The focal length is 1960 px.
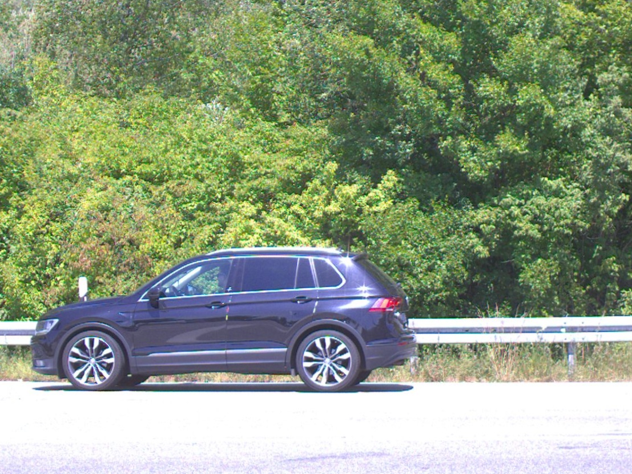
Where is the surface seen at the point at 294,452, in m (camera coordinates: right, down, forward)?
(-0.15, 1.50, 13.73)

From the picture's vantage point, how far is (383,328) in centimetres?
2204

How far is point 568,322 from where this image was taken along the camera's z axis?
80.5ft

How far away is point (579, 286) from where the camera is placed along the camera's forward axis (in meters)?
27.3

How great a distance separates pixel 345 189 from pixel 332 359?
17.7 ft

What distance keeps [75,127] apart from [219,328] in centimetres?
983

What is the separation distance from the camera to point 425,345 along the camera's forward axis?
71.5 ft

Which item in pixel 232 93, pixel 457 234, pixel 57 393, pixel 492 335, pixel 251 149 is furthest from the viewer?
pixel 232 93

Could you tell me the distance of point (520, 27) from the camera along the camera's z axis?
87.0ft

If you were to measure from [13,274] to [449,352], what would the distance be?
28.3 feet

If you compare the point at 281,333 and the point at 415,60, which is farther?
the point at 415,60

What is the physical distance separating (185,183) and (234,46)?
9369 millimetres

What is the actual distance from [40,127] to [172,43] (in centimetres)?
704

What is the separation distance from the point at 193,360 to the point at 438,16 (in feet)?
24.0

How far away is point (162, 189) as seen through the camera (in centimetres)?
3013

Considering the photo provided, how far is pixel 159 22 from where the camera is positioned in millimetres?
38333

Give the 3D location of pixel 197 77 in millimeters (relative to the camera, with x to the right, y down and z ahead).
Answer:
(-2298, -3059, 37760)

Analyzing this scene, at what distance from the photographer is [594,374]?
24402 mm

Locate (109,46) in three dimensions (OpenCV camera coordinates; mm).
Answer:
(-4063, -3735, 38483)

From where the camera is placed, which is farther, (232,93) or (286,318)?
(232,93)

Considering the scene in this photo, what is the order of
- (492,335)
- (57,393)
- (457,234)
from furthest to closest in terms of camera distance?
1. (457,234)
2. (492,335)
3. (57,393)

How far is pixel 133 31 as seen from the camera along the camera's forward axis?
38.7 meters

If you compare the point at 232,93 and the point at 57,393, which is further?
the point at 232,93
